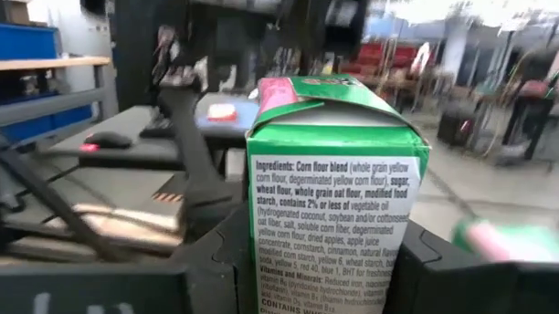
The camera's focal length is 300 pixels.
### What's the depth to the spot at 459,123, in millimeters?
4043

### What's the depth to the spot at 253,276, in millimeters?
75

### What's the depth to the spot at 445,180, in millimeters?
3001

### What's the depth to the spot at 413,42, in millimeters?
4404

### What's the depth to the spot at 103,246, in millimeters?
460

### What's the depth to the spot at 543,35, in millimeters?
3663

